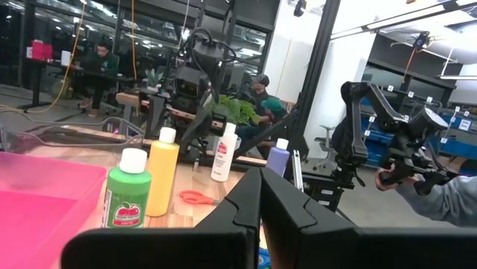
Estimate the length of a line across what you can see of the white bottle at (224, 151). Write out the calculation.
Real size ≈ 16.7 cm
Edge pixels: (217, 181), (231, 124)
Size in pixels = √((231 − 217)² + (181 − 124)²) = 59 px
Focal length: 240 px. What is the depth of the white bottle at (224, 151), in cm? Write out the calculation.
Distance = focal length × real size ÷ size in pixels = 240 × 16.7 ÷ 59 = 67.9 cm
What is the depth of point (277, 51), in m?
4.003
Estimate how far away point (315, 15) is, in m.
3.935
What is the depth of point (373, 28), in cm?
288.7
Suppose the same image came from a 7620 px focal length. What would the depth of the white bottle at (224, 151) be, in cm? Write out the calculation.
Distance = focal length × real size ÷ size in pixels = 7620 × 16.7 ÷ 59 = 2156.8 cm
